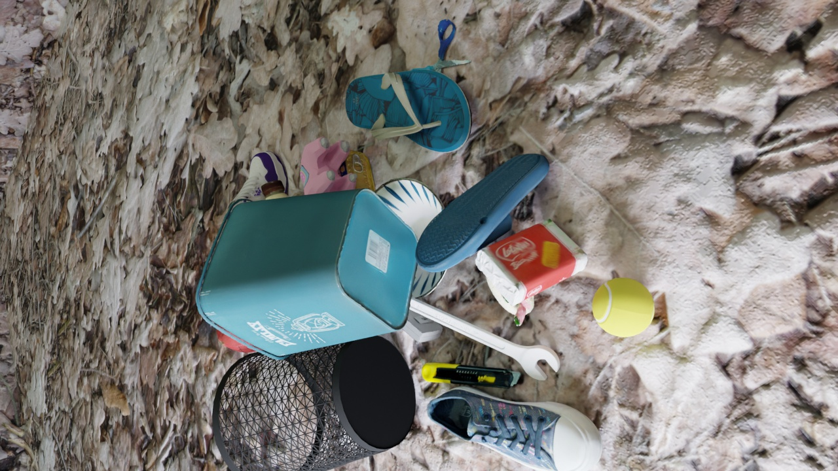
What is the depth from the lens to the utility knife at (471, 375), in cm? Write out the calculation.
Edges: (421, 371), (519, 379)
Actual size across the view ≈ 13.5 cm
Size in pixels = √((519 - 421)² + (379 - 371)²) = 98 px
Focal length ≈ 600 px
Depth = focal length · actual size / size in pixels = 600 · 13.5 / 98 = 82.7 cm
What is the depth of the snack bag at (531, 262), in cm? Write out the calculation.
Edges: (491, 286), (574, 242)
Actual size across the view ≈ 11.2 cm
Size in pixels = √((574 - 491)² + (286 - 242)²) = 94 px
Depth = focal length · actual size / size in pixels = 600 · 11.2 / 94 = 71.5 cm
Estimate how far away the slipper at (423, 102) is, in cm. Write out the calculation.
Edges: (347, 87), (471, 126)
Actual size across the view ≈ 20.3 cm
Size in pixels = √((471 - 347)² + (126 - 87)²) = 130 px
Depth = focal length · actual size / size in pixels = 600 · 20.3 / 130 = 93.7 cm
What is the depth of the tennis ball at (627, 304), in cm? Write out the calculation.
Edges: (591, 307), (655, 307)
Actual size across the view ≈ 7.0 cm
Size in pixels = 655 - 591 = 64 px
Depth = focal length · actual size / size in pixels = 600 · 7.0 / 64 = 65.6 cm
